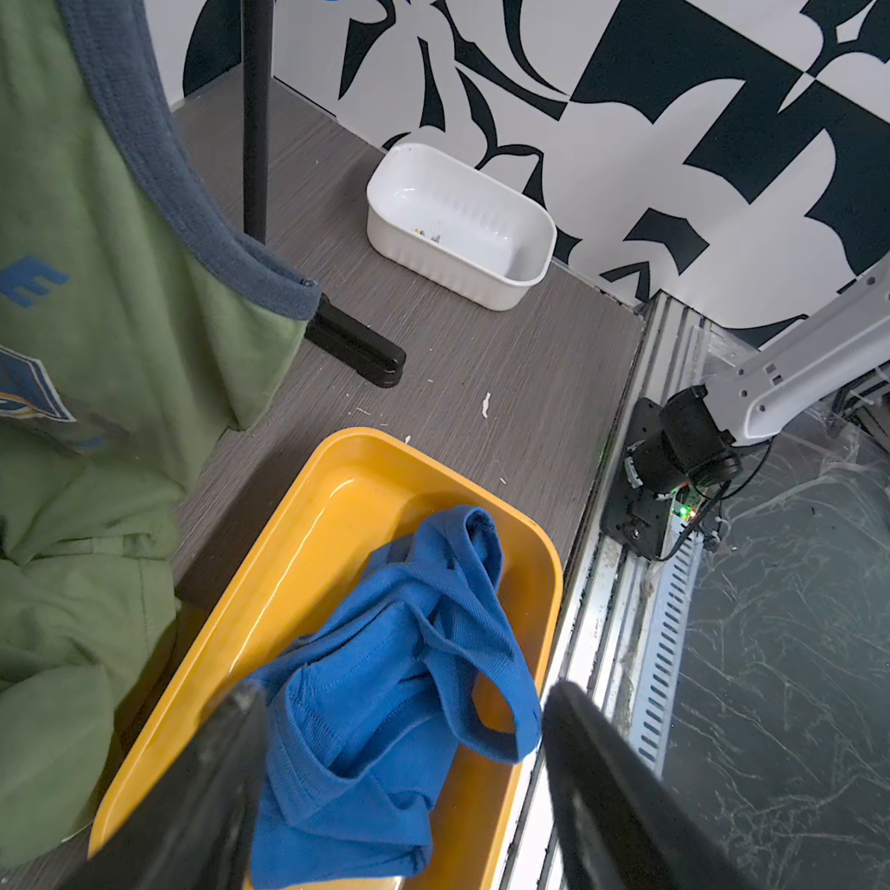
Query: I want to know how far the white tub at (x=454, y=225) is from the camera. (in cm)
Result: around 72.4 centimetres
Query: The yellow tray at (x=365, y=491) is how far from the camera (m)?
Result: around 0.503 metres
